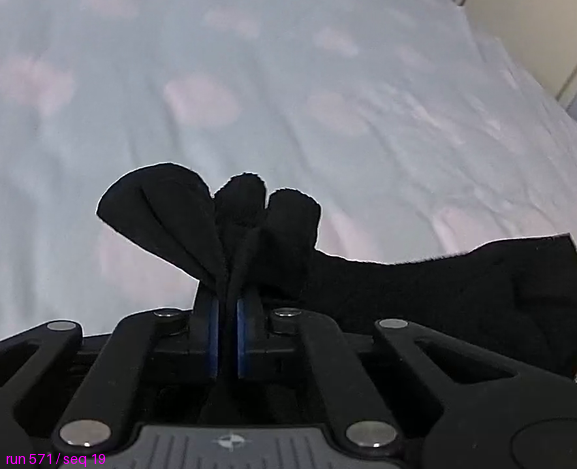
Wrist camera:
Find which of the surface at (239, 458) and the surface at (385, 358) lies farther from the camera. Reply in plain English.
The surface at (385, 358) is deeper.
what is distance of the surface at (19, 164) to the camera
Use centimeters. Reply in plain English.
Somewhere near 30.3 centimetres.
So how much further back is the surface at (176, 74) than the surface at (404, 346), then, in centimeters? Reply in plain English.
35.5 centimetres.
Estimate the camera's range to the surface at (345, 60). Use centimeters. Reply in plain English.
The surface at (345, 60) sits about 61.4 centimetres away.
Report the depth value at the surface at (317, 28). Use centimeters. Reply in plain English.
I'd estimate 65.6 centimetres.
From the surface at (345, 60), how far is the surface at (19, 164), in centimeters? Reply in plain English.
They're about 44.8 centimetres apart.
